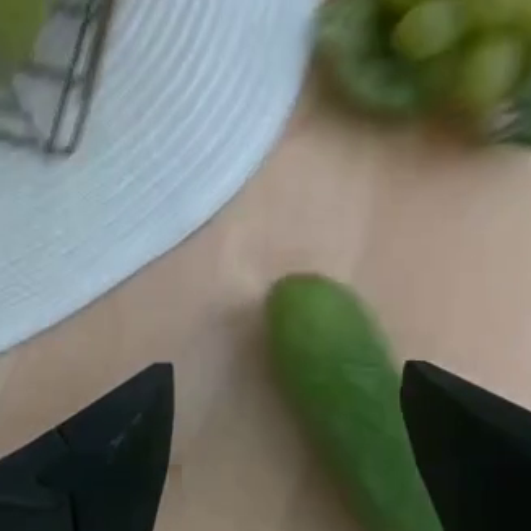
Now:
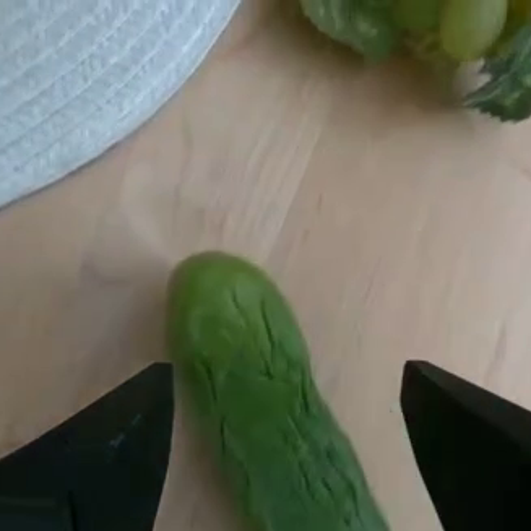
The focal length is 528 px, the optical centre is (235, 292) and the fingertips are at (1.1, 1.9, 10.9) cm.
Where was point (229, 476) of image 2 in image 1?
[335, 457]
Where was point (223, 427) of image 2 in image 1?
[324, 415]
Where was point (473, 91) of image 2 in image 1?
[502, 129]
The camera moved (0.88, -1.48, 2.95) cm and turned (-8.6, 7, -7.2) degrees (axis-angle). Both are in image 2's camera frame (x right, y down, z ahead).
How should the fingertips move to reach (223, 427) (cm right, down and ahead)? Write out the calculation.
Same point in image 1: (324, 415)
Lens distortion: small
Without the rotation = (324, 415) rotated by (8.6, -7, 7.2) degrees = (247, 339)
Parallax in y = 339 − 427 = -88 px
Pixels from centre = 339 − 292 = 47 px
Depth = (focal length × move down − pixels from centre × move ahead) / parallax = (528 × (-1.48) − 47 × 2.95) / (-88) = (-781.44 − 138.65) / (-88) = -920.09 / (-88) = 10.5 cm
Right of the camera = (x − centre x) × depth / focal length = (223 − 235) × 10.5 / 528 = -0.2 cm
Down from the camera = (y − centre y) × depth / focal length = (427 − 292) × 10.5 / 528 = 2.7 cm
Offset = (right, down, depth) − fingertips = (-0.2, 2.7, 10.5) − (1.1, 1.9, 10.9) = (-1.3, 0.8, -0.4) cm
Between the fingers? yes
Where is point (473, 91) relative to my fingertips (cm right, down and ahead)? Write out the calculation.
Same point in image 1: (502, 129)
Lens distortion: small, but the point shifts too little to triangulate reliably
Depth by eye ≈ 17.0 cm
Right of the camera = (x − centre x) × depth / focal length = (473 − 235) × 17.0 / 528 = 7.7 cm
Down from the camera = (y − centre y) × depth / focal length = (91 − 292) × 17.0 / 528 = -6.5 cm
Offset = (right, down, depth) − fingertips = (7.7, -6.5, 17.0) − (1.1, 1.9, 10.9) = (6.6, -8.4, 6.1) cm
Between the fingers? no
